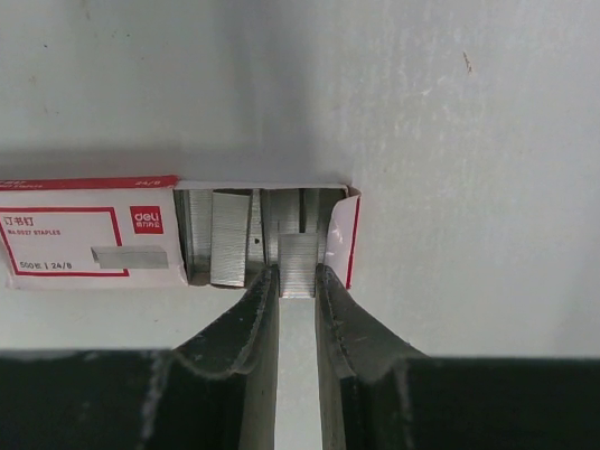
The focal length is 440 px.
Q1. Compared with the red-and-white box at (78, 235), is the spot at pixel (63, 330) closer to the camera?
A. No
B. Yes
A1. A

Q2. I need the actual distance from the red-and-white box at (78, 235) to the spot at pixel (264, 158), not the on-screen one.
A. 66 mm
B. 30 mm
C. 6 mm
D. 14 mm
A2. A

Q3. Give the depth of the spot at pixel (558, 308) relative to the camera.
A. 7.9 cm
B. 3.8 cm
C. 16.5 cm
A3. C

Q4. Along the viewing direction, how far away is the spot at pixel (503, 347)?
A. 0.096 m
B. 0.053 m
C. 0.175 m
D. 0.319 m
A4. C

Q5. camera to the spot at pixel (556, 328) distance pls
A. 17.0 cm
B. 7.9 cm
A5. A

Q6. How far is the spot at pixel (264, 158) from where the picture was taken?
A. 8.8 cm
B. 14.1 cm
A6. B

